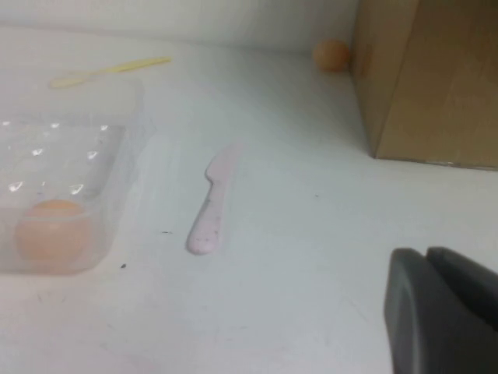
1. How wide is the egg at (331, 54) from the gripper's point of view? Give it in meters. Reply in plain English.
To fit around the egg at (331, 54), the fingers should spread 0.049 meters.
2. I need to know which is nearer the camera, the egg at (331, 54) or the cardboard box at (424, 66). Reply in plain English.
Of the egg at (331, 54) and the cardboard box at (424, 66), the lower depth value goes to the cardboard box.
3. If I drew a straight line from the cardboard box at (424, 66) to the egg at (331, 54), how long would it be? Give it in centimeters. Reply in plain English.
The estimated distance from the egg at (331, 54) to the cardboard box at (424, 66) is 23.7 centimeters.
